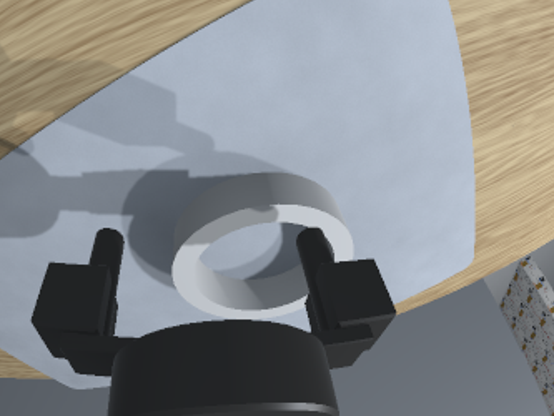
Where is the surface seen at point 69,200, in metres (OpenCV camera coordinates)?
(-0.108, -0.001, 0.172)

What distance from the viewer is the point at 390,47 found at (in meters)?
0.149

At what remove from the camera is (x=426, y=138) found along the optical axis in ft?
0.618

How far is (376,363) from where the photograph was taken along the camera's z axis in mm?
623

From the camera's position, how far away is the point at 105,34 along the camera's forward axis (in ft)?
0.400

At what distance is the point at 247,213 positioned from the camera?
165mm

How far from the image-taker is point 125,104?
143mm

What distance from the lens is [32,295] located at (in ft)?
0.733

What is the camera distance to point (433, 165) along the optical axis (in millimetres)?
202

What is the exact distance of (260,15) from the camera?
0.130 meters
